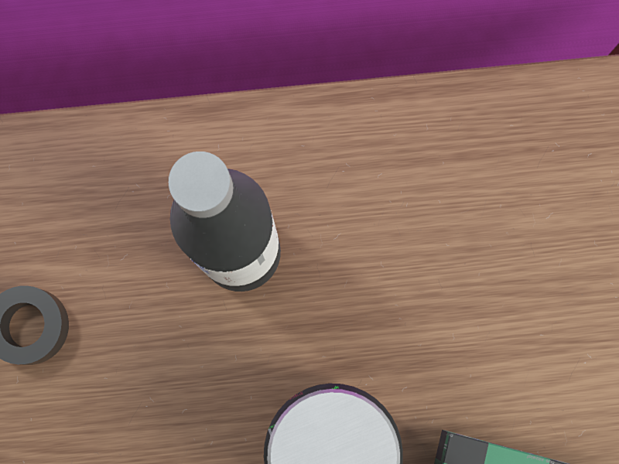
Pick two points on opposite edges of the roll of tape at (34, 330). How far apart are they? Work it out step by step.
Real span ≈ 5.5 cm
Edges: (34, 287), (34, 363)
Apparent span = 363 − 287 = 76 px
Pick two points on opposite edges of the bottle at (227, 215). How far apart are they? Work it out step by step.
Real span ≈ 5.8 cm
Edges: (187, 255), (258, 185)
Apparent span = √((258 − 187)² + (255 − 185)²) = 100 px
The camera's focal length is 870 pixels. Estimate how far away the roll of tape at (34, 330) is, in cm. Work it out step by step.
Distance from the camera = focal length × real span / apparent span = 870 × 5.5 / 76 = 63.0 cm
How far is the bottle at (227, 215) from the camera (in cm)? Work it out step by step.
Distance from the camera = focal length × real span / apparent span = 870 × 5.8 / 100 = 50.5 cm
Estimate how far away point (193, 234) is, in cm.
48.4
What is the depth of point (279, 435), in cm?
50.2
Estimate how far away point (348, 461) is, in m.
0.499
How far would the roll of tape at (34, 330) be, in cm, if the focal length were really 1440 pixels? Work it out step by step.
Distance from the camera = focal length × real span / apparent span = 1440 × 5.5 / 76 = 104.2 cm
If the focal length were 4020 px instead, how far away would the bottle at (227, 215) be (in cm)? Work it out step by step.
Distance from the camera = focal length × real span / apparent span = 4020 × 5.8 / 100 = 233.2 cm
